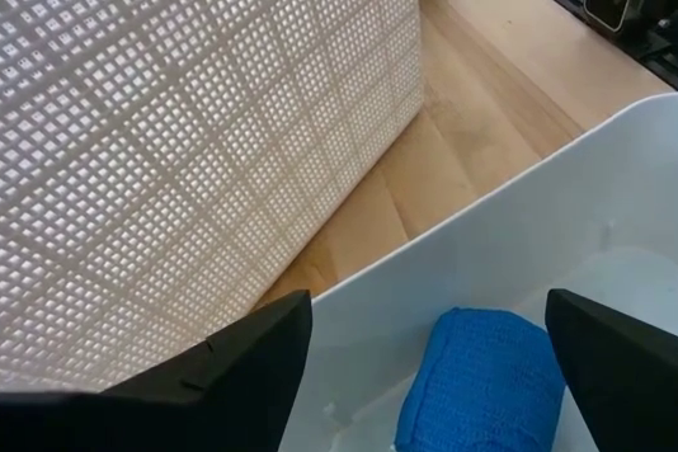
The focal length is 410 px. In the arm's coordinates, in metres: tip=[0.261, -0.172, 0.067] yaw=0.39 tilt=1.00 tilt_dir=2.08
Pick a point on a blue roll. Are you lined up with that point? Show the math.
Blue roll: pixel (483, 380)
Where the gripper would land, going straight down: (445, 357)
Offset right in the picture: about 0.011 m
Offset up in the picture: about -0.009 m
Picture right, in the arm's axes = (cos(yaw), sin(yaw)) = (cos(0.39), sin(0.39)) = (0.925, 0.380)
Picture up, in the arm's axes = (-sin(yaw), cos(yaw)) = (-0.380, 0.925)
Move = offset right * picture right + offset up * picture up = 0.011 * (0.925, 0.380) + (-0.009) * (-0.380, 0.925) = (0.014, -0.004) m
Target = tip + move = (0.261, -0.172) + (0.014, -0.004) = (0.275, -0.176) m
Distance to move = sqrt(0.014^2 + (-0.004)^2) = 0.015 m
Lined up (within 0.02 m)? 0.015 < 0.02, so yes
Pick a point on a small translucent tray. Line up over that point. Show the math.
Small translucent tray: pixel (671, 217)
Where the gripper would land, going straight down: (445, 357)
Offset right in the picture: about 0.100 m
Offset up in the picture: about 0.058 m
Picture right, in the arm's axes = (cos(yaw), sin(yaw)) = (cos(0.39), sin(0.39)) = (0.925, 0.380)
Picture up, in the arm's axes = (-sin(yaw), cos(yaw)) = (-0.380, 0.925)
Move = offset right * picture right + offset up * picture up = 0.100 * (0.925, 0.380) + 0.058 * (-0.380, 0.925) = (0.070, 0.092) m
Target = tip + move = (0.261, -0.172) + (0.070, 0.092) = (0.331, -0.080) m
Distance to move = sqrt(0.070^2 + 0.092^2) = 0.116 m
Lined up before moving (within 0.02 m)? 0.116 >= 0.02, so no
